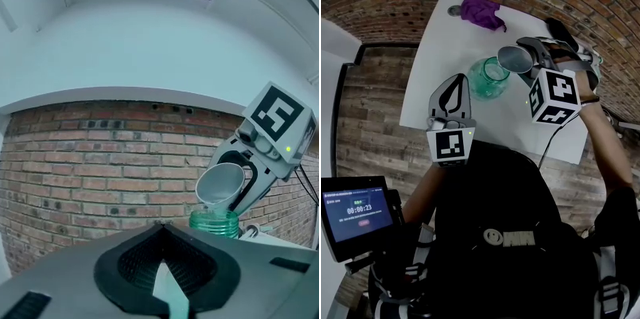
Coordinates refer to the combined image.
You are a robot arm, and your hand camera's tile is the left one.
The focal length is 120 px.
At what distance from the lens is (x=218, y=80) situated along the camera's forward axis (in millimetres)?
541

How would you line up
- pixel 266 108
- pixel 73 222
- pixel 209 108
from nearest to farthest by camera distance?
pixel 266 108
pixel 73 222
pixel 209 108

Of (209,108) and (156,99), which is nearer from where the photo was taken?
(156,99)

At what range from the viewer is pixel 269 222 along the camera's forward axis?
1.868 feet

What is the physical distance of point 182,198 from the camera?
1.759 ft

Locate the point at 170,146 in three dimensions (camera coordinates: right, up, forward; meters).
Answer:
(0.054, 0.062, 0.582)

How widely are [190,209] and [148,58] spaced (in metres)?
0.773

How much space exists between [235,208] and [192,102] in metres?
0.545

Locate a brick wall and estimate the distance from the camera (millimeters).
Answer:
(91, 171), 510 millimeters

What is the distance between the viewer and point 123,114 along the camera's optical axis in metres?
0.587

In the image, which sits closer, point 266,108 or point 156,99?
point 266,108

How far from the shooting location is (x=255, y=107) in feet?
0.422

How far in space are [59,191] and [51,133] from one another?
1.034ft

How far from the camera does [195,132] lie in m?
0.617

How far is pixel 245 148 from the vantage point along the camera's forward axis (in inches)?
6.59

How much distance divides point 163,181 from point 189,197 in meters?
0.147

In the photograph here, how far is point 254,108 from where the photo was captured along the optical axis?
0.131 metres

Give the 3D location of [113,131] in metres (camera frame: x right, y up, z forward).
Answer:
(-0.224, 0.141, 0.562)
